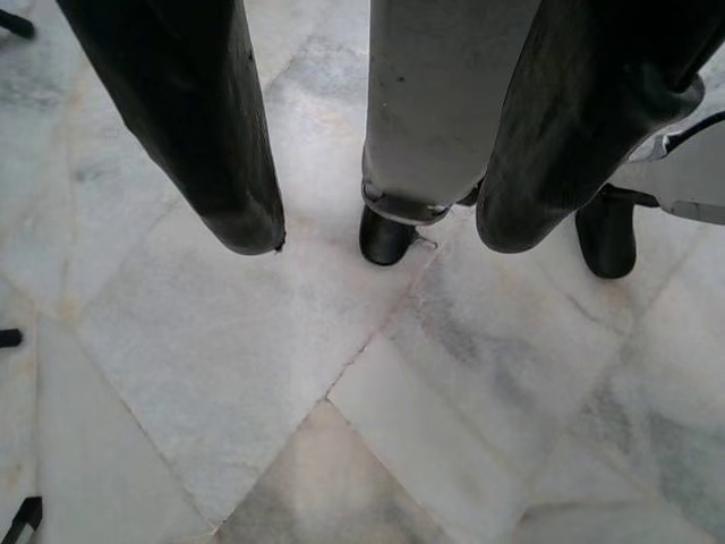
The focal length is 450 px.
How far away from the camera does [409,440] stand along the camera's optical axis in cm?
59.0

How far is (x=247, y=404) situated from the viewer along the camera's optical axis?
1.942 feet

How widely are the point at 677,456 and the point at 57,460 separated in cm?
82.3

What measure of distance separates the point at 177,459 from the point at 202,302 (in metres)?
0.209

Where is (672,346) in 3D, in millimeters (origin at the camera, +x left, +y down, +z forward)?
(-418, 93, 601)

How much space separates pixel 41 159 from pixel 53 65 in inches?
5.19

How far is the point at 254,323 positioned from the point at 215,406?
0.393ft

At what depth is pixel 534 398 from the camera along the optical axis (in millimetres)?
595

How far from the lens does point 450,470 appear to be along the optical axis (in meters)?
0.589

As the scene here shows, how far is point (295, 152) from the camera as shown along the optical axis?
2.001ft

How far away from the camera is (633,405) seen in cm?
59.7

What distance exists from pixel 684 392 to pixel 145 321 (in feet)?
2.392

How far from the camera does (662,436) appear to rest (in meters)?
0.595

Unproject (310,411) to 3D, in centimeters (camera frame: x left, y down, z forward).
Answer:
(6.8, 17.7, 59.1)

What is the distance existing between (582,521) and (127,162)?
77.8 cm

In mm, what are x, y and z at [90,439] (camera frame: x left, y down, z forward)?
(359, 213, 587)

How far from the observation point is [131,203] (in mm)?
606

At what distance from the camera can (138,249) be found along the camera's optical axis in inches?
23.73
